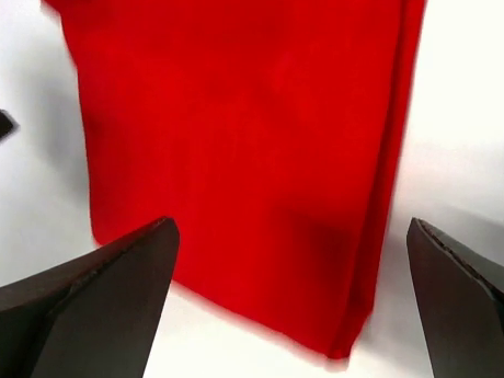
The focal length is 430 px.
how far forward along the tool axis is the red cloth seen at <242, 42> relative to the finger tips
About 13.1 centimetres.
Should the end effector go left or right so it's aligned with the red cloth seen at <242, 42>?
Left.
